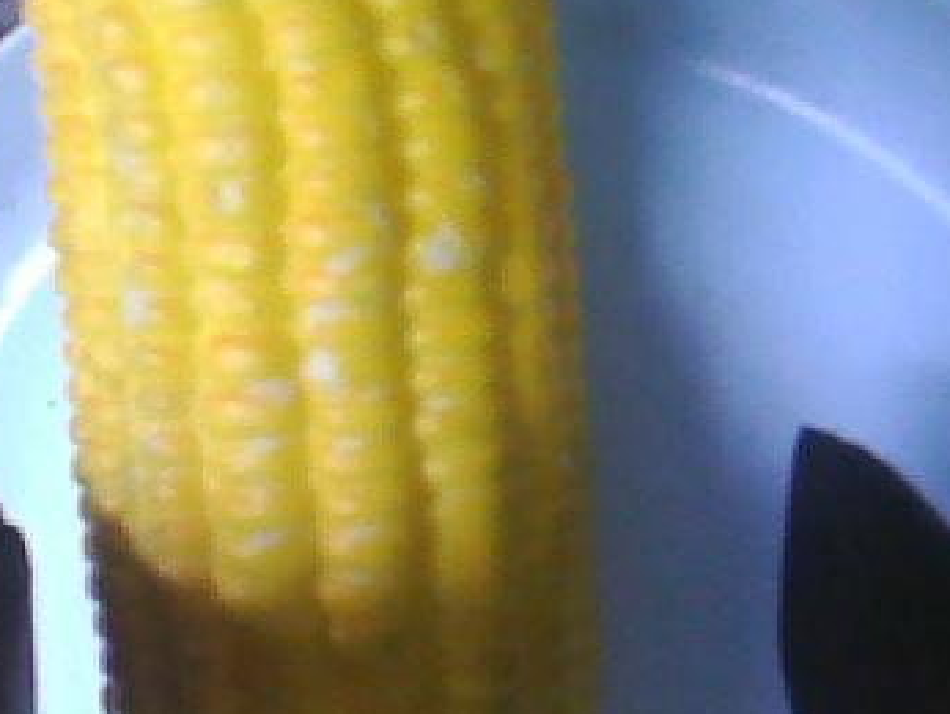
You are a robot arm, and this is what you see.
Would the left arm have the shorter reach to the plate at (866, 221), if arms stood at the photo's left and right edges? no
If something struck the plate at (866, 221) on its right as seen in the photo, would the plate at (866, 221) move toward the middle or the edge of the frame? the middle
